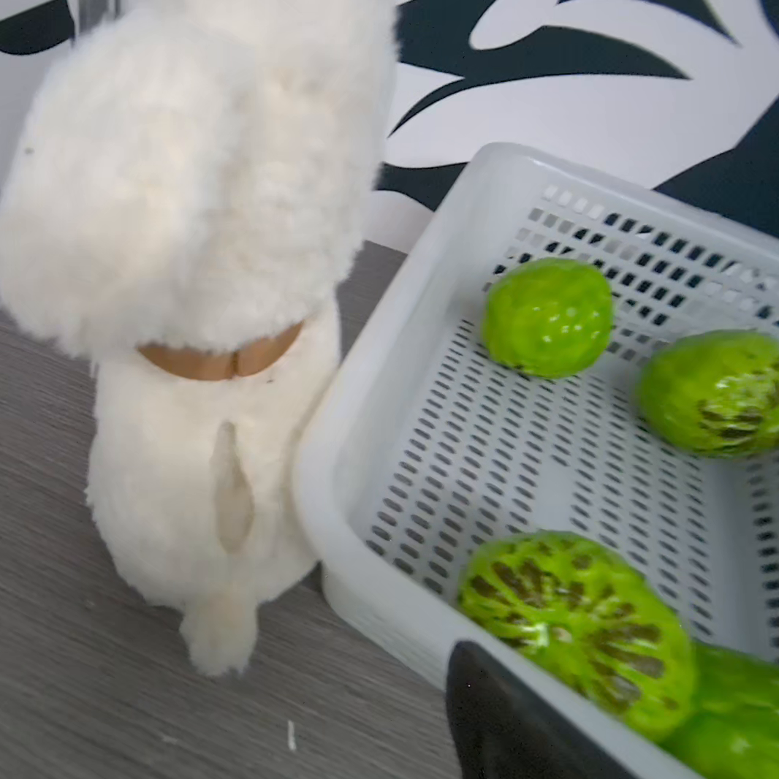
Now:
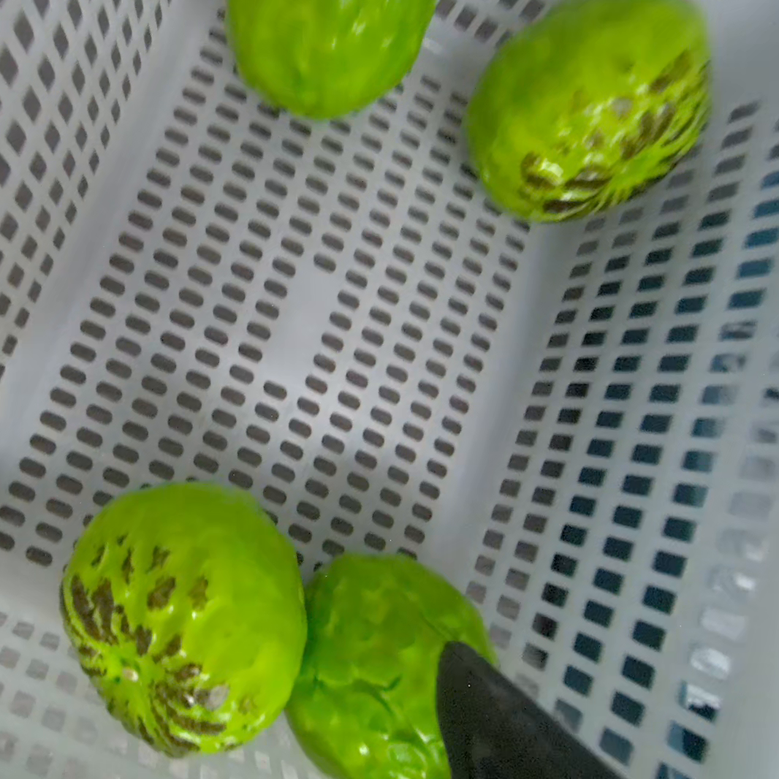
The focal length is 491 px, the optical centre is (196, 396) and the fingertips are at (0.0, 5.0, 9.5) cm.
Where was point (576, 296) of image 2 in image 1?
[765, 508]
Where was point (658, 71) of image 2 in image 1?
[772, 360]
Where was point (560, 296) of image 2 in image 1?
[750, 508]
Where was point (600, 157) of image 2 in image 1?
[753, 402]
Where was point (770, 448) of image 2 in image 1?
out of view
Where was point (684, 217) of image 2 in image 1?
out of view
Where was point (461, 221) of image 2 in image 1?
[647, 455]
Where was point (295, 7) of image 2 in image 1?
[543, 311]
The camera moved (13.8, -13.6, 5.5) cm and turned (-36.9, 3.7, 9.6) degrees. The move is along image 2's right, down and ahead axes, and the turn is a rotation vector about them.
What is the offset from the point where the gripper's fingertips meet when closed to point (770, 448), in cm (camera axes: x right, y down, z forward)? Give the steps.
Same point in image 1: out of view, so can't triangulate
Depth ≈ 13.9 cm
Right of the camera = (x − centre x) × depth / focal length = (770 − 196) × 13.9 / 491 = 16.2 cm
Down from the camera = (y − centre y) × depth / focal length = (448 − 396) × 13.9 / 491 = 1.5 cm
From the fingertips = (right, down, depth) − fingertips = (16.2, 1.5, 13.9) − (0.0, 5.0, 9.5) = (16.2, -3.5, 4.4) cm
Would closing now pinch that exact spot? no
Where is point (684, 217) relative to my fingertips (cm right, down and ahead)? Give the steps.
Same point in image 1: out of view, so can't triangulate
Depth ≈ 18.2 cm
Right of the camera ≈ 18.2 cm
Down from the camera ≈ -6.2 cm
From the fingertips = (right, down, depth) − fingertips = (18.2, -6.2, 18.2) − (0.0, 5.0, 9.5) = (18.2, -11.2, 8.7) cm
Would closing now pinch that exact spot? no
